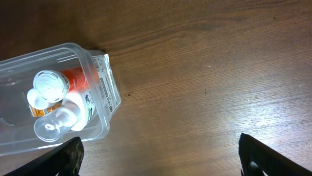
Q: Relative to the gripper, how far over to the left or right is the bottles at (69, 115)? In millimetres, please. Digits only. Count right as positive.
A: -106
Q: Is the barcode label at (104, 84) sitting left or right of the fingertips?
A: left
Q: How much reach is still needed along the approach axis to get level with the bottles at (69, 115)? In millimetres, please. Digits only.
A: 91
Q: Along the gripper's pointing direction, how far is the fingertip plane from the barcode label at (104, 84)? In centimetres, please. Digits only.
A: 15.2
